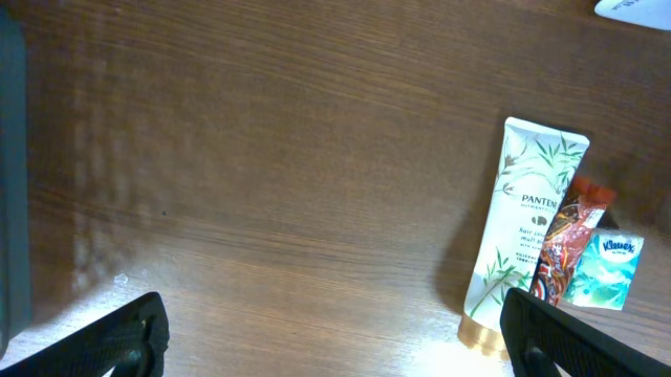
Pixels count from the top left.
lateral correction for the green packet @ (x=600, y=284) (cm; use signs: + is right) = +25
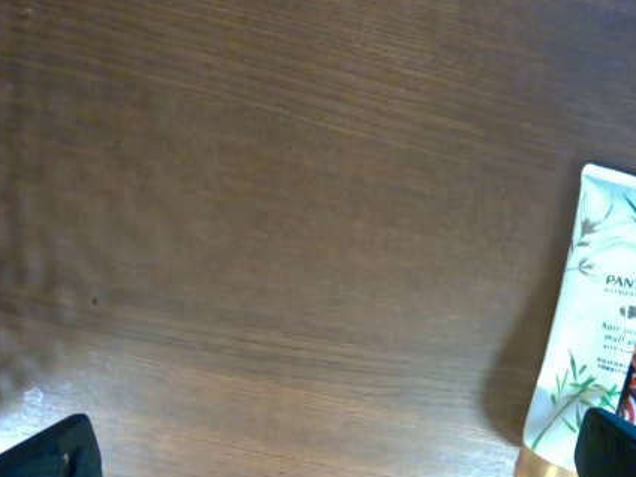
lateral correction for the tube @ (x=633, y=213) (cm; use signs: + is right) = +18
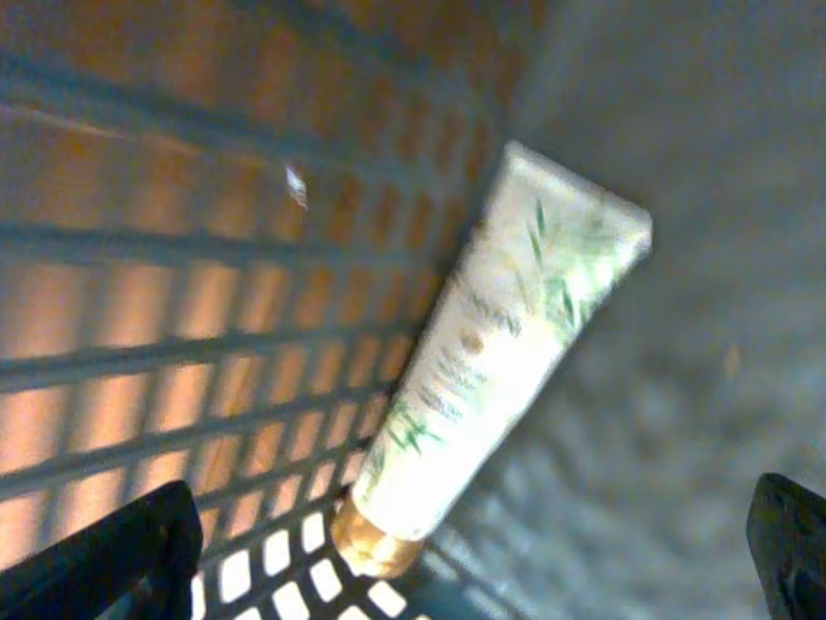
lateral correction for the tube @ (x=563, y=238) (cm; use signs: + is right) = +4
